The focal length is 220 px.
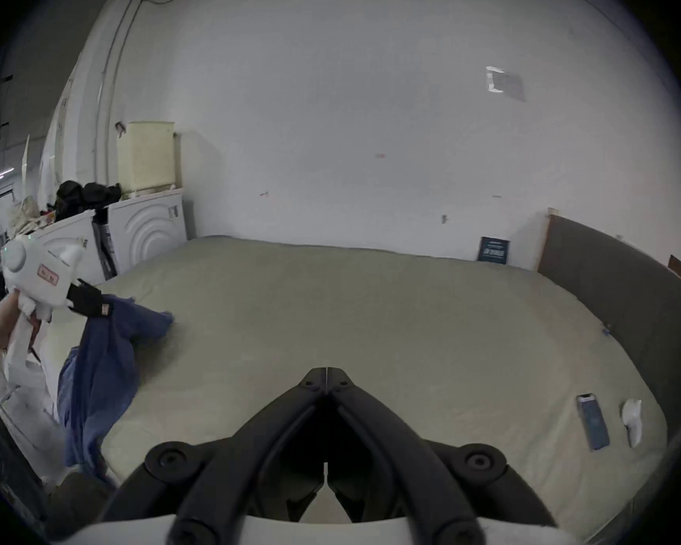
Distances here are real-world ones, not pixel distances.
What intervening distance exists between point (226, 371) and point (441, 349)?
17.38 inches

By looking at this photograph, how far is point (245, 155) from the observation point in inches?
43.71

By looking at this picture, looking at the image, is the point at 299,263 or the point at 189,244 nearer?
the point at 299,263

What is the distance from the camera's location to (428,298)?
2.127 feet

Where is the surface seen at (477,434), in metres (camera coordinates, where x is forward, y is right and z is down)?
(0.249, 0.222, 0.254)

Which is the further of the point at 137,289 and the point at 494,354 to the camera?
the point at 137,289

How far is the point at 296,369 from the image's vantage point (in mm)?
385

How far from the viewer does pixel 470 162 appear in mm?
887

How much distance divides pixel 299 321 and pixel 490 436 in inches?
18.34

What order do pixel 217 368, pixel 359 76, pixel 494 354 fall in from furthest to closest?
1. pixel 359 76
2. pixel 494 354
3. pixel 217 368

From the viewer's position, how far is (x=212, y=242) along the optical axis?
1.155m

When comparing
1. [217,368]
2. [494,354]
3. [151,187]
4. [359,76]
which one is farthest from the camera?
[151,187]

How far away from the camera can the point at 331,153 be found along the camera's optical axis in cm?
102.3

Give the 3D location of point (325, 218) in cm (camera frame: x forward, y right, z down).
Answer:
(116.1, -7.9, -28.6)

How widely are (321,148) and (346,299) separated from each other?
2.674 feet

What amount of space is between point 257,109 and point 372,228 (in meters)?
0.955

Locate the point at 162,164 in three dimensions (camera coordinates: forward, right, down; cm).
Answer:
(105.3, -117.1, -72.6)

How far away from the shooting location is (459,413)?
29.0cm

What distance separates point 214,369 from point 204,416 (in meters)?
0.108

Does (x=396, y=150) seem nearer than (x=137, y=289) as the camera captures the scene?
No

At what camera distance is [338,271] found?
82.5 centimetres

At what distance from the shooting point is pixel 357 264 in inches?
35.31

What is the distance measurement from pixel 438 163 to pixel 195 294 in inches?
45.52
